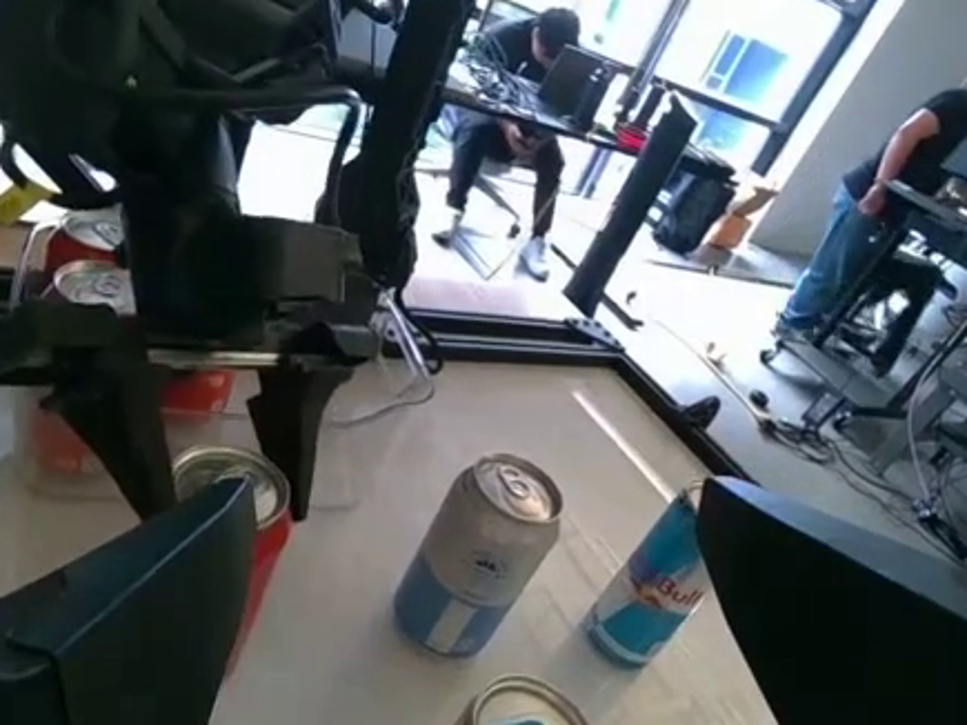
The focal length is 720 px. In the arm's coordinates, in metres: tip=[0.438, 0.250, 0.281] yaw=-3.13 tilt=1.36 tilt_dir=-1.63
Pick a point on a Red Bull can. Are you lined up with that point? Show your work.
Red Bull can: at (659, 586)
Going straight down, the gripper lands: below the picture
Offset right in the picture ≈ 0.224 m
Offset up in the picture ≈ 0.230 m
Picture right, in the arm's axes = (cos(yaw), sin(yaw)) = (cos(-3.13), sin(-3.13)) = (-1.000, -0.012)
Picture up, in the arm's axes = (-sin(yaw), cos(yaw)) = (0.012, -1.000)
Move = offset right · picture right + offset up · picture up = 0.224 · (-1.000, -0.012) + 0.230 · (0.012, -1.000) = (-0.221, -0.233) m
New position = tip + move = (0.438, 0.250) + (-0.221, -0.233) = (0.217, 0.017) m
Distance to move = √((-0.221)² + (-0.233)²) = 0.321 m
Lined up (within 0.02 m)? 0.321 ≥ 0.02, so no
